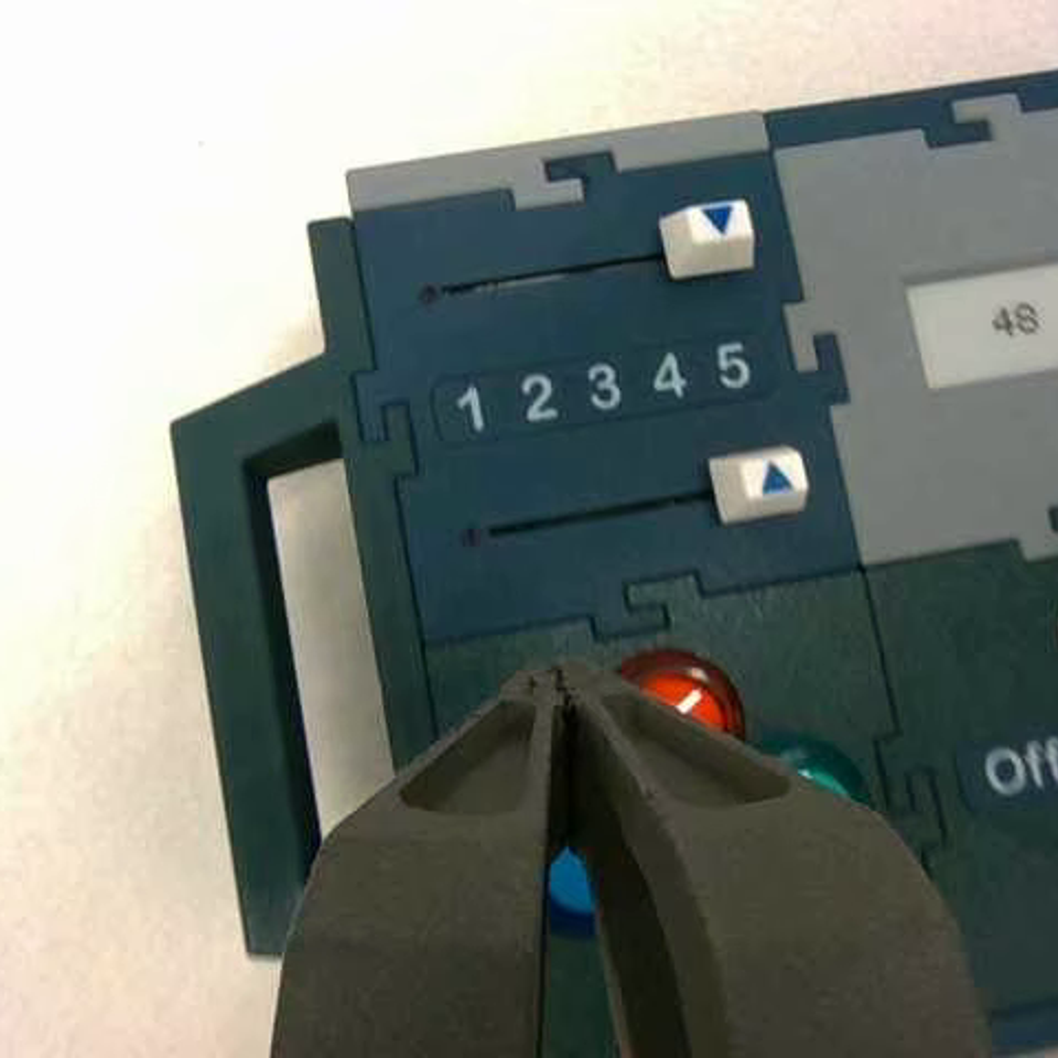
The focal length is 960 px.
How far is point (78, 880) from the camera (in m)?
0.282
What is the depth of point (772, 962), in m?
0.069
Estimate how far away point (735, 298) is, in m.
0.218
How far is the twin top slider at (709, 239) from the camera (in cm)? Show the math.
Actual span ≈ 2.0 cm
Endpoints: (664, 247), (755, 232)
Span in pixels = √((755 - 664)² + (247 - 232)²) = 92 px
Distance from the camera = focal length × actual span / span in pixels = 960 × 2.0 / 92 = 20.9 cm
